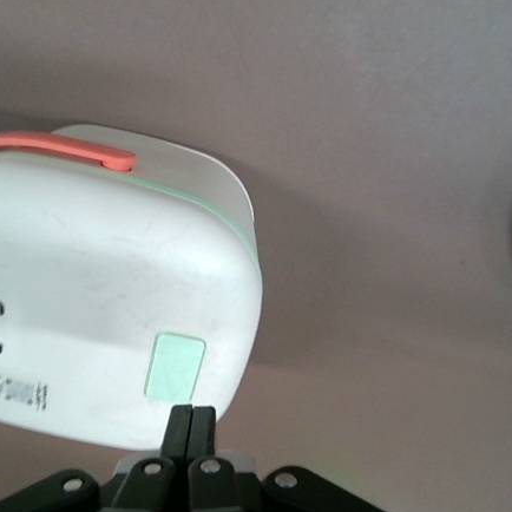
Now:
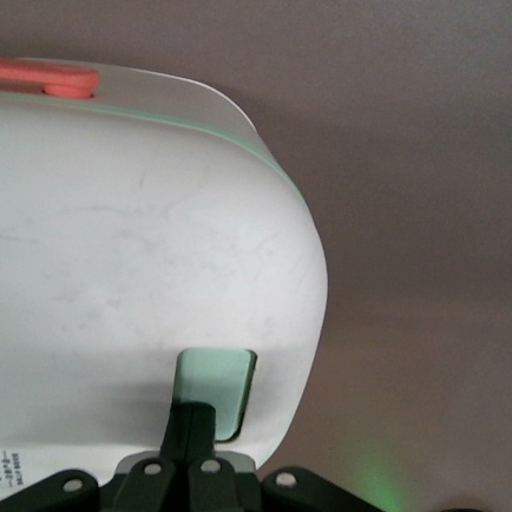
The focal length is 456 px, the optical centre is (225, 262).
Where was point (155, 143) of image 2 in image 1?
[159, 208]
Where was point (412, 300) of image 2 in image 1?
[367, 344]
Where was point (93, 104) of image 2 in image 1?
[129, 176]
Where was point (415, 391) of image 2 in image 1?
[368, 425]
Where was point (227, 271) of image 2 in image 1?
[189, 287]
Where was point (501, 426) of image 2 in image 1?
[444, 471]
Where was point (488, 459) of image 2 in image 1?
[432, 501]
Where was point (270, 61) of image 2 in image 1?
[267, 145]
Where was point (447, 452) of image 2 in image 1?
[394, 487]
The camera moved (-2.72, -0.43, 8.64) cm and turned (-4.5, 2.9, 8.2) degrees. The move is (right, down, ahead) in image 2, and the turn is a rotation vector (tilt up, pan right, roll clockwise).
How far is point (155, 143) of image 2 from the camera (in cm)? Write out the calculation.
In image 1: (159, 208)
Lens distortion: small
Without the rotation = (159, 208) rotated by (4.5, -2.9, -8.2) degrees = (125, 183)
Shift in y = 183 - 143 = 40 px
Pixels from centre = 183 - 262 = -79 px
Depth = (focal length × move down - pixels from centre × move ahead) / shift = (456 × (-0.43) - (-79) × 8.64) / 40 = (-196.08 - (-682.56)) / 40 = 486.48 / 40 = 12.2 cm
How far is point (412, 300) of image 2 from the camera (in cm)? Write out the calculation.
In image 1: (367, 344)
Lens distortion: small
Without the rotation = (367, 344) rotated by (4.5, -2.9, -8.2) degrees = (348, 288)
Shift in x = 348 - 412 = -64 px
Pixels from centre = 348 - 225 = 123 px
Depth = (focal length × move right - pixels from centre × move ahead) / shift = (456 × (-2.72) - 123 × 8.64) / (-64) = (-1240.32 - 1062.72) / (-64) = -2303.04 / (-64) = 36.0 cm
